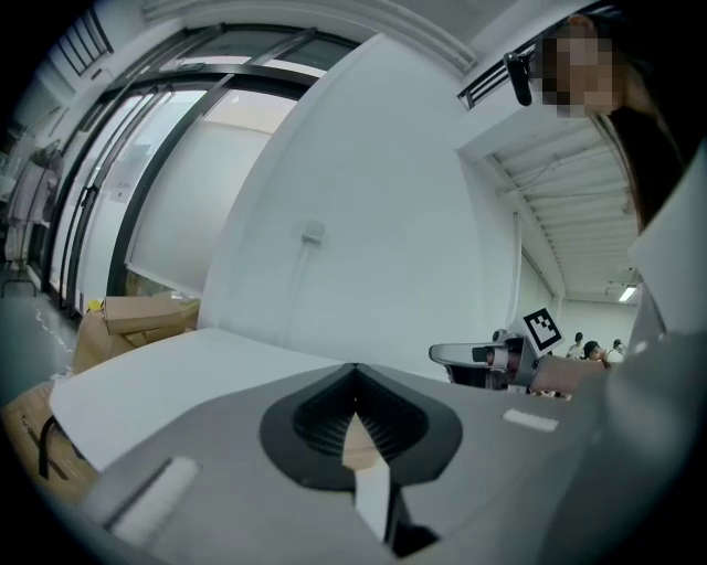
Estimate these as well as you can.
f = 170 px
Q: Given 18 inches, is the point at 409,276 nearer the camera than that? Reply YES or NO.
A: NO
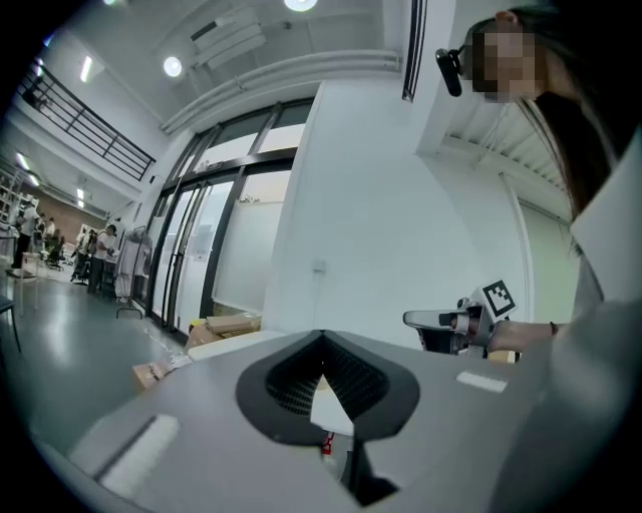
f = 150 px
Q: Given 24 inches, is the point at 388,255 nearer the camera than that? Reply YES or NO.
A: NO
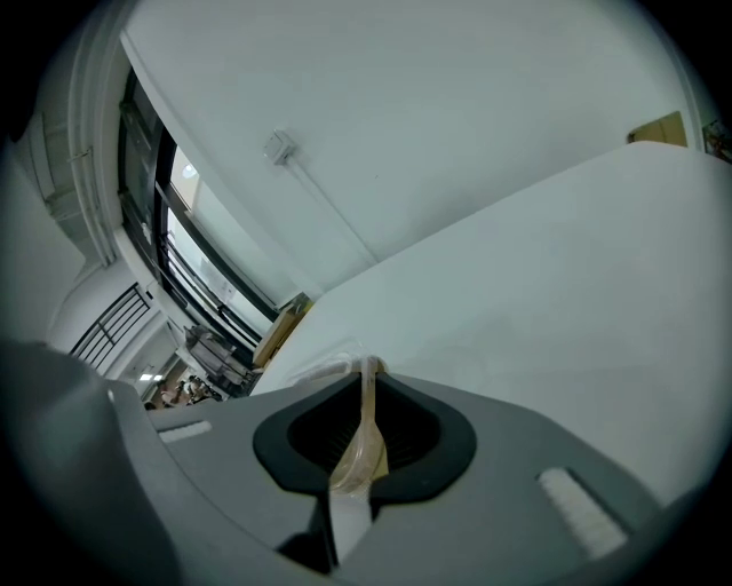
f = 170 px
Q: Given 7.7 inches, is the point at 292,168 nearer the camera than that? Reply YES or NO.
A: NO
